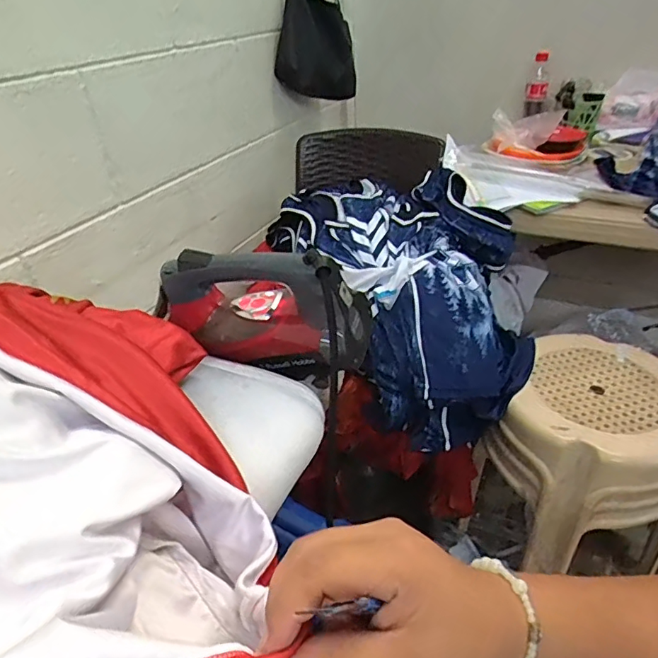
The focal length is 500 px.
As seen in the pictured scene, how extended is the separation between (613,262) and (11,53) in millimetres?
1370

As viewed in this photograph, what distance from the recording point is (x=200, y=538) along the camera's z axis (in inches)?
14.22

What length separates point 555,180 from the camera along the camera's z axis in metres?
0.936

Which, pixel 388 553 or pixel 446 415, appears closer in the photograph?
pixel 388 553

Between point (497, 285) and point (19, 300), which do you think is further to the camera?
point (497, 285)

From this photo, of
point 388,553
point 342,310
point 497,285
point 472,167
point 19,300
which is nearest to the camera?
point 388,553

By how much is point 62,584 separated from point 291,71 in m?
1.159

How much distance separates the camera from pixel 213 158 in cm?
101.7

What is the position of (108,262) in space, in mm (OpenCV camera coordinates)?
(-370, -111, 838)

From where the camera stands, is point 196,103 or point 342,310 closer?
point 342,310

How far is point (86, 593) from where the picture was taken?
0.837ft

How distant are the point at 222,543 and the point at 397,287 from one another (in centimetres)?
50.8

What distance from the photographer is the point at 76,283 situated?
0.793 meters

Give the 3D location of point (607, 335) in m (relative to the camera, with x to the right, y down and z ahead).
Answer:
(0.773, 0.017, 1.387)

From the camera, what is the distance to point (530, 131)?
1104 millimetres

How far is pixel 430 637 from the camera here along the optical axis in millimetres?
227

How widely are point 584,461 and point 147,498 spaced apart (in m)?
0.652

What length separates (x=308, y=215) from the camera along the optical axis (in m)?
0.917

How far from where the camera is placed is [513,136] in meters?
1.123

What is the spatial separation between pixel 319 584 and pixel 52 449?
20.4 cm

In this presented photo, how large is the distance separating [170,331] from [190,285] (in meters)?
0.085

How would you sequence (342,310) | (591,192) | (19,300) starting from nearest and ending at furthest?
(19,300) < (342,310) < (591,192)

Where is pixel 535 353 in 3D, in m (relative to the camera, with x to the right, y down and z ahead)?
(0.375, 0.044, 0.908)
